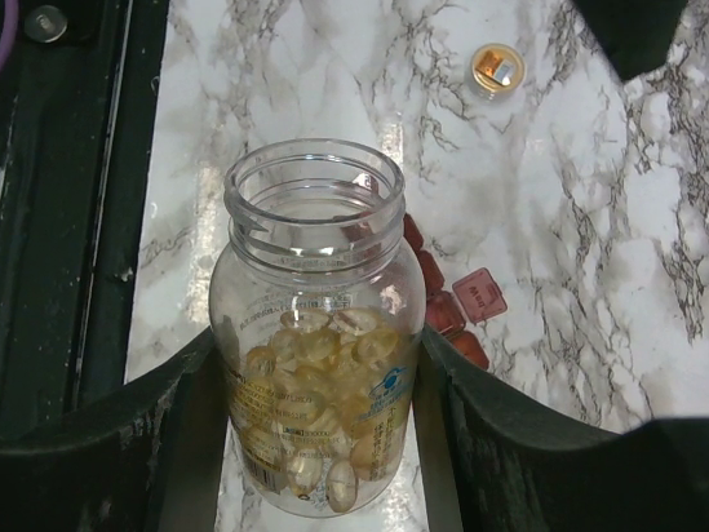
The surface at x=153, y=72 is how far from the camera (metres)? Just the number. 0.368
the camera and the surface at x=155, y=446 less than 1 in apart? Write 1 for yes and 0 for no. 0
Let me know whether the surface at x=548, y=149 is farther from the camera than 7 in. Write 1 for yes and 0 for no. 1
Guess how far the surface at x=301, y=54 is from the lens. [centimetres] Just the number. 37.4
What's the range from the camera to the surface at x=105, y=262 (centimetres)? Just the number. 34.1
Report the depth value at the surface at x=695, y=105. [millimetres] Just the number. 380
